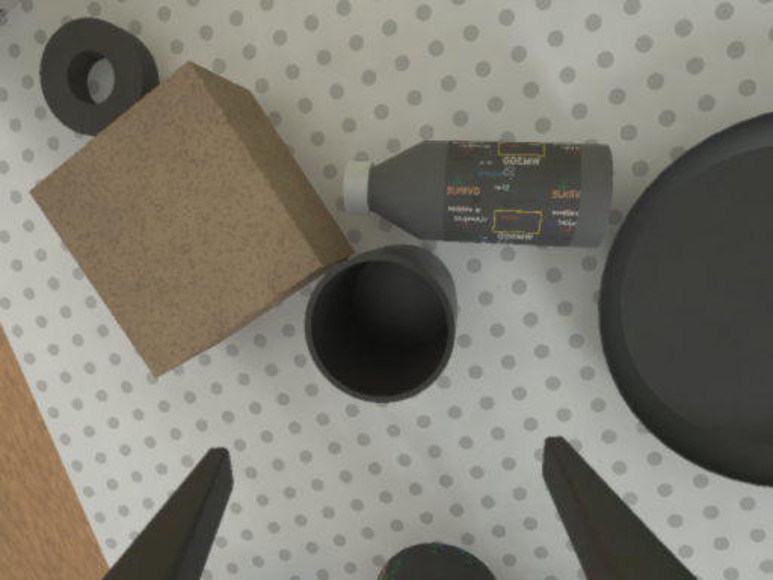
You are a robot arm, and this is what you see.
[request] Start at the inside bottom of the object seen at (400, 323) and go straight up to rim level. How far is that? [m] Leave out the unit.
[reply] 0.09
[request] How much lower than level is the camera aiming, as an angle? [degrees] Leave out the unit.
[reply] 77
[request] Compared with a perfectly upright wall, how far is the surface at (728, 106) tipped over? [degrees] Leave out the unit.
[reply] 90
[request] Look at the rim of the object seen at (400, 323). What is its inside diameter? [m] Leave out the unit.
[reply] 0.07
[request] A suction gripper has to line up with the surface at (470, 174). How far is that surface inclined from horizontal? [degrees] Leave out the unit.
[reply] 18
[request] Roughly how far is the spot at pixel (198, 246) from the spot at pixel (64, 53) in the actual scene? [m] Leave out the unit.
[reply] 0.17
